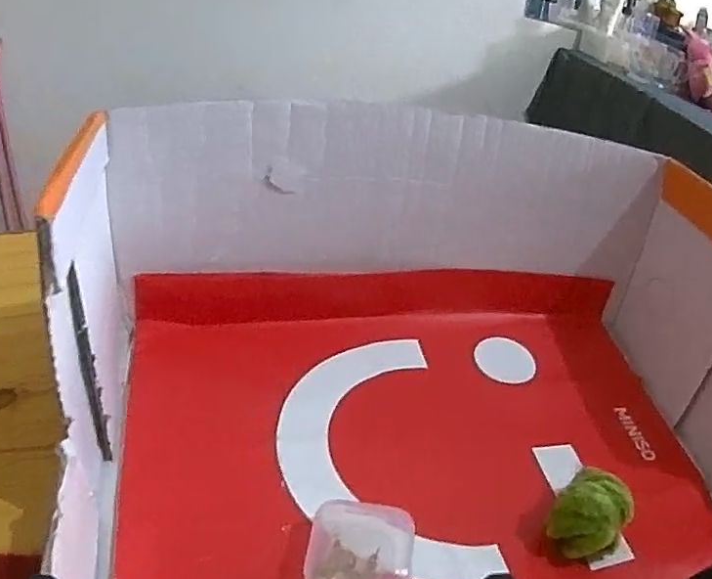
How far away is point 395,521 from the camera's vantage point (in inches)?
7.14

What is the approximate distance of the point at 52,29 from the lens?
0.980 meters

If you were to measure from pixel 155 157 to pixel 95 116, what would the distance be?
0.110 feet

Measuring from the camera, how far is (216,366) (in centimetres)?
25.7

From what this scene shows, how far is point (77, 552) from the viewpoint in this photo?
14.5 centimetres

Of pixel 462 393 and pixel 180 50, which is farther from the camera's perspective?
pixel 180 50

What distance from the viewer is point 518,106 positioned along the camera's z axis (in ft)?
4.341

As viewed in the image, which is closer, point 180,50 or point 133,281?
point 133,281

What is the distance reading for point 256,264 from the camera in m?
0.276

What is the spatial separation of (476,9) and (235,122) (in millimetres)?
1120

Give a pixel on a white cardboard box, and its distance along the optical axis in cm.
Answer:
[366, 155], 26.4 cm

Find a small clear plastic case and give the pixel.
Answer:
[357, 554]

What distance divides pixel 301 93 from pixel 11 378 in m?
1.056

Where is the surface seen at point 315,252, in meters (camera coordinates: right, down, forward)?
(-0.018, -0.017, 0.280)

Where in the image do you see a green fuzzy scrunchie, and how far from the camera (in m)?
[592,511], 0.190 m

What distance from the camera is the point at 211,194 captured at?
25.4cm

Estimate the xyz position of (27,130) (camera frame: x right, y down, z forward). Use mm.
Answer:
(-646, -358, 1071)

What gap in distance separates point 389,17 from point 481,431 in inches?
43.11

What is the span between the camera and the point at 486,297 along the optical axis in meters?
0.310

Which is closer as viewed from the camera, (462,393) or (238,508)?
(238,508)
